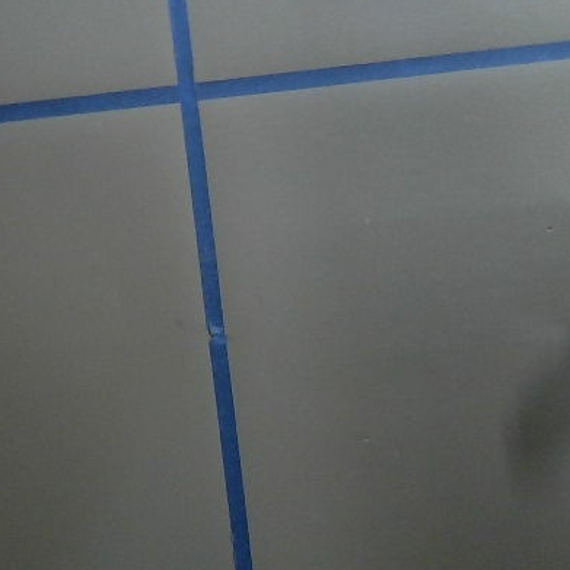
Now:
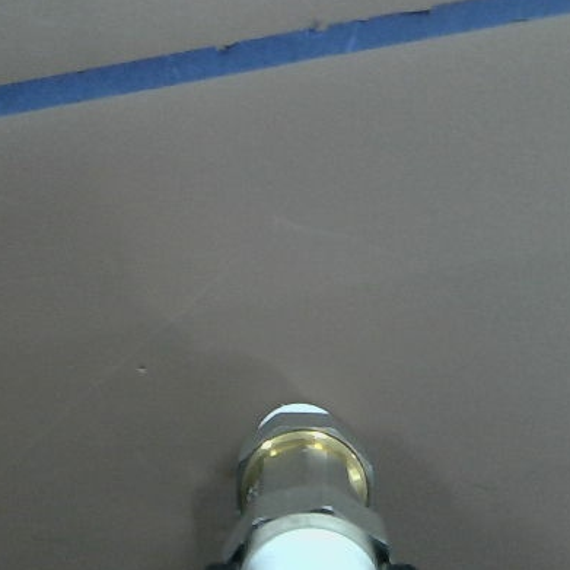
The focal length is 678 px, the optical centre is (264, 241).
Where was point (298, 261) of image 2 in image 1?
out of view
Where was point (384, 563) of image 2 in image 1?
out of view
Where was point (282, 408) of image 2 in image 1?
out of view
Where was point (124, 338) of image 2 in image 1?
[539, 210]
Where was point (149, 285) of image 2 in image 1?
[558, 177]
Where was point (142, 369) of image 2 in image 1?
[548, 230]
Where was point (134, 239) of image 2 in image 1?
[552, 148]
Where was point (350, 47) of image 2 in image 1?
out of view
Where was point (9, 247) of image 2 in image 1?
[475, 148]
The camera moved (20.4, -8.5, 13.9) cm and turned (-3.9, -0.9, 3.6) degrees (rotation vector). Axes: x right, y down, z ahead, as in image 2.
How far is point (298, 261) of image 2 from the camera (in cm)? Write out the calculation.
Same point in image 1: out of view, so can't triangulate
Depth by eye ~ 22.8 cm
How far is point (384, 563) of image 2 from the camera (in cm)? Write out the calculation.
Same point in image 1: out of view, so can't triangulate
Depth by eye ~ 16.2 cm
